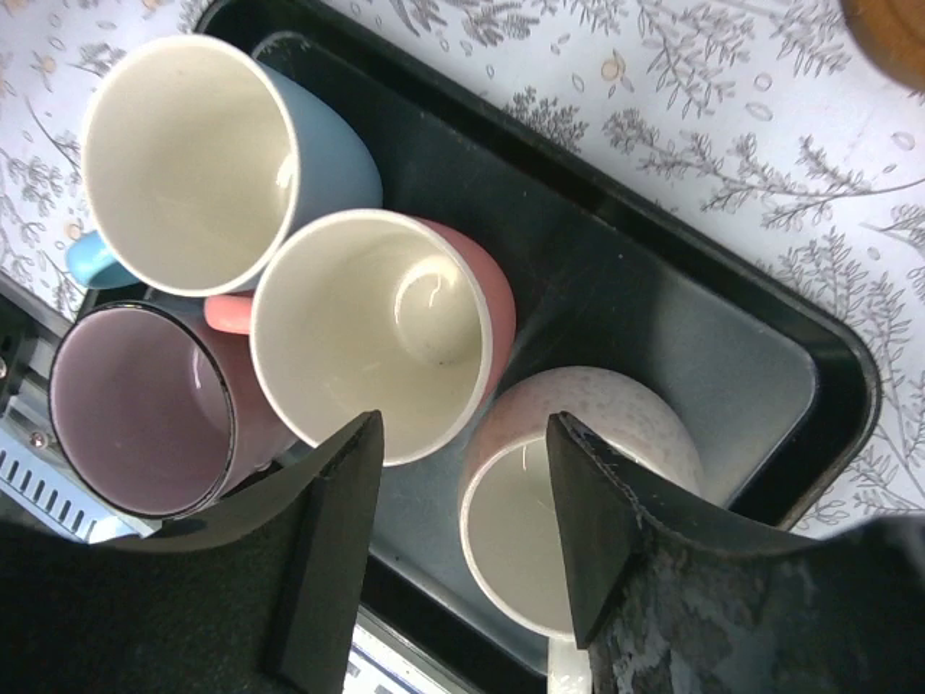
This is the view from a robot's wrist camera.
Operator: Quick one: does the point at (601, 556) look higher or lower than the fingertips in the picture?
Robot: Lower.
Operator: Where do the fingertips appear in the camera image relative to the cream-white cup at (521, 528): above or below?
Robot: Above.
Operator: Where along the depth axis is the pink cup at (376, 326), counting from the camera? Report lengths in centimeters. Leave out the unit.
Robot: 25.6
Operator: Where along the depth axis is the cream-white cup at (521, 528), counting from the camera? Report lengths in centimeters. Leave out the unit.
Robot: 24.5
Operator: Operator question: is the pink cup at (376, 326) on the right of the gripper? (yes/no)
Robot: No.
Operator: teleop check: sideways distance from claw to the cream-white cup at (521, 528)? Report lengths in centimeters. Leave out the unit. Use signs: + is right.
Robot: +2.4
